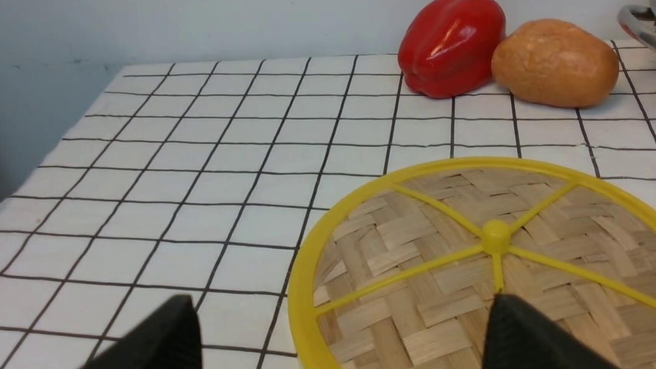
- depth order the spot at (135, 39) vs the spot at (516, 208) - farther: The spot at (135, 39)
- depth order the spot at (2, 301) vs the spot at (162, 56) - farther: The spot at (162, 56)
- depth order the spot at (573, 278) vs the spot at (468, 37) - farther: The spot at (468, 37)
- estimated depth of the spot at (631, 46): 484 millimetres
